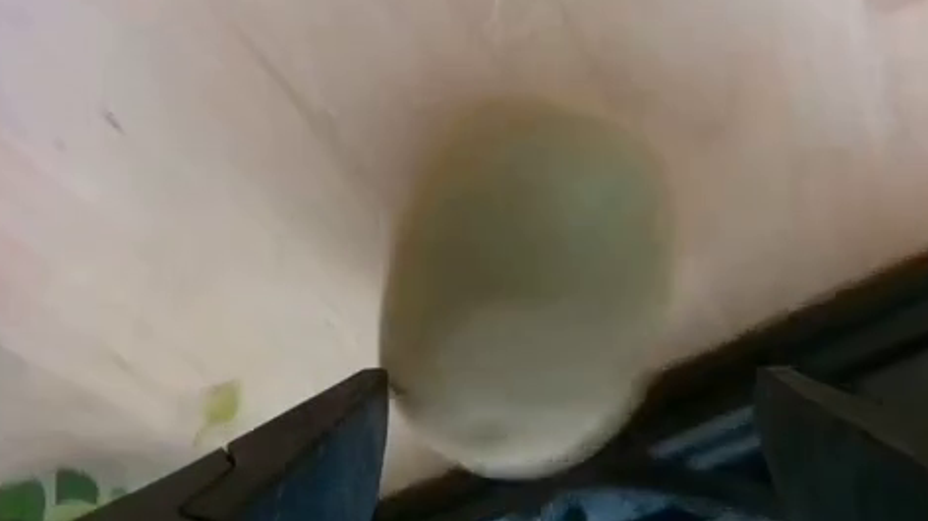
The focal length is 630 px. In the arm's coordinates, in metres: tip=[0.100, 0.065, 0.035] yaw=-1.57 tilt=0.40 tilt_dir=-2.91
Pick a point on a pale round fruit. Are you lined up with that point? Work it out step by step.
Pale round fruit: at (529, 278)
Going straight down, the gripper lands at: (563, 359)
Gap right in the picture ≈ -0.005 m
Gap up in the picture ≈ 0.012 m
Picture right, in the arm's axes = (cos(yaw), sin(yaw)) = (cos(-1.57), sin(-1.57)) = (0.001, -1.000)
Picture up, in the arm's axes = (-sin(yaw), cos(yaw)) = (1.000, 0.001)
Move = gap right * picture right + gap up * picture up = -0.005 * (0.001, -1.000) + 0.012 * (1.000, 0.001) = (0.012, 0.005) m
Target = tip + move = (0.100, 0.065) + (0.012, 0.005) = (0.112, 0.070) m
Distance to move = sqrt(0.012^2 + 0.005^2) = 0.013 m
Lined up (within 0.02 m)? 0.013 < 0.02, so yes
